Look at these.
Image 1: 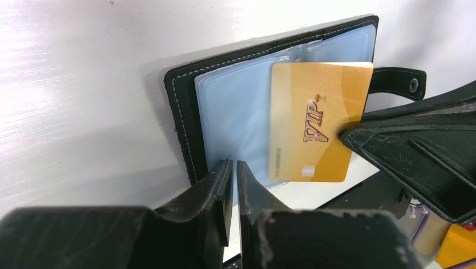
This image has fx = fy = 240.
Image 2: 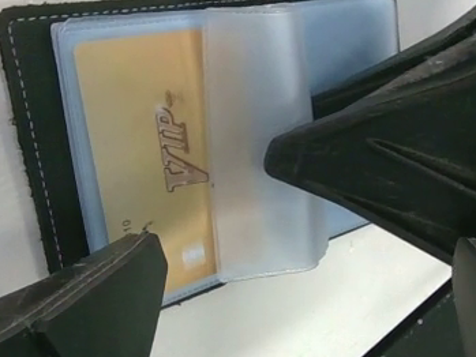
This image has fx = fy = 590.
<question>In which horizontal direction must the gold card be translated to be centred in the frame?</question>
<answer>Right.</answer>
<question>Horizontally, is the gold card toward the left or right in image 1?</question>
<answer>Right.</answer>
